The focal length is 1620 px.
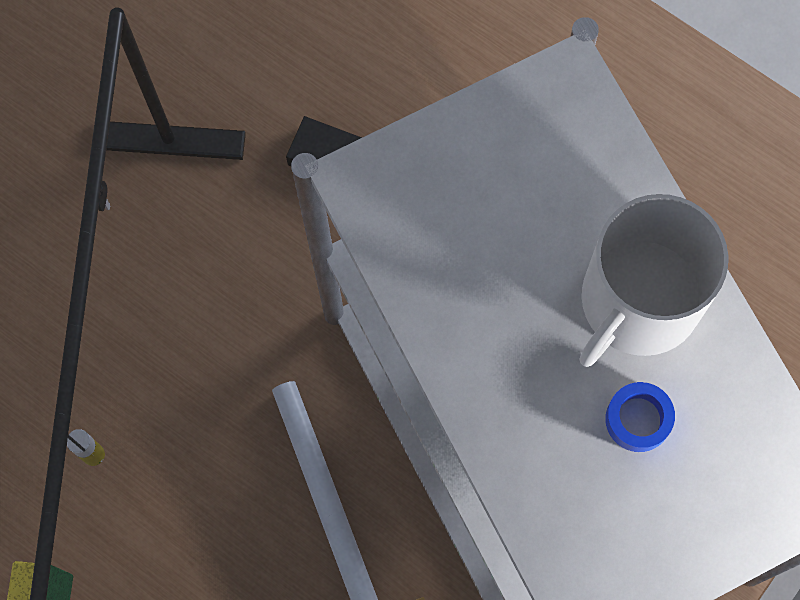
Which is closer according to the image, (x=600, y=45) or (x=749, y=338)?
(x=749, y=338)

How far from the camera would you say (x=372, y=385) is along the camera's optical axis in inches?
64.65

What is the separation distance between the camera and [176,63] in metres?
1.754

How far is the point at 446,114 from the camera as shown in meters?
1.252

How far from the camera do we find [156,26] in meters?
1.766

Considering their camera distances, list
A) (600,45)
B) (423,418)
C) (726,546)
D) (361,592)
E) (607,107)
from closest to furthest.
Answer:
(726,546)
(607,107)
(423,418)
(361,592)
(600,45)

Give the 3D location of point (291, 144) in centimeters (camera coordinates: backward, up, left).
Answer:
(-169.9, 16.3, 11.4)

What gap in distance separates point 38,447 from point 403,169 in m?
0.602

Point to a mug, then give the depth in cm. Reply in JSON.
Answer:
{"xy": [652, 276], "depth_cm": 121.2}

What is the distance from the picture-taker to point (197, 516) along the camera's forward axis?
1625mm

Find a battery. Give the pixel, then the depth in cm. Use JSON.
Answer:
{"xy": [89, 445], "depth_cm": 142.3}

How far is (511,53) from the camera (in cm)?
175.3

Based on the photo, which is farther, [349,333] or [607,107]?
[349,333]

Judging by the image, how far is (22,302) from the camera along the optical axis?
5.531 ft

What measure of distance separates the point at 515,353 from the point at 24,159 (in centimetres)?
74.0

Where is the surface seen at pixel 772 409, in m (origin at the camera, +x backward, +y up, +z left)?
(-1.189, -0.080, -0.273)

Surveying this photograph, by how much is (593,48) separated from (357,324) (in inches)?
19.35

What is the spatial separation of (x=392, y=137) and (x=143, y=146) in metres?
0.540

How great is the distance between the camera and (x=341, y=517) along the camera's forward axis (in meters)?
1.600
